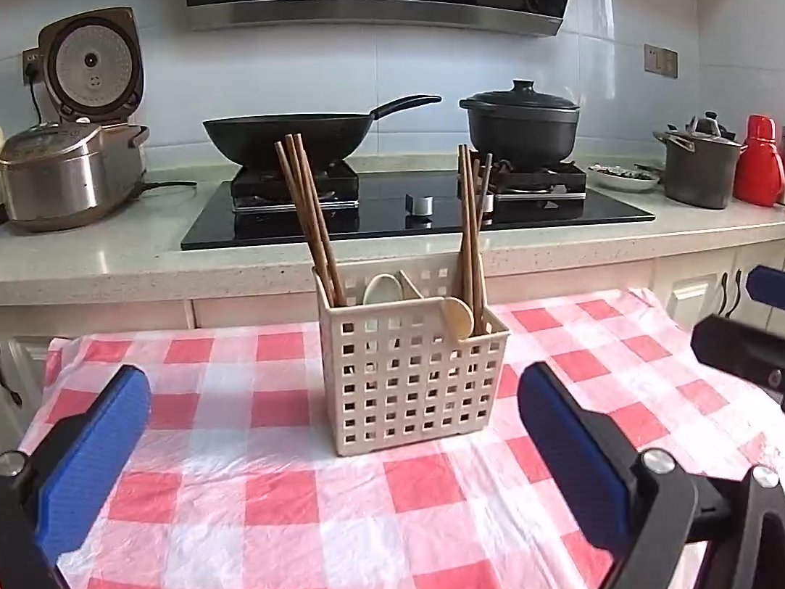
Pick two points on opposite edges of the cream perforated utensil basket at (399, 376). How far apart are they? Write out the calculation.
Real size ≈ 16.1 cm
Opposite edges: (406, 259), (424, 440)
Size in the image = sqrt((424 - 406)^2 + (440 - 259)^2) = 182 px
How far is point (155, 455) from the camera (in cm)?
35.1
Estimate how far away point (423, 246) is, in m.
0.576
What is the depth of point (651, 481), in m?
0.060
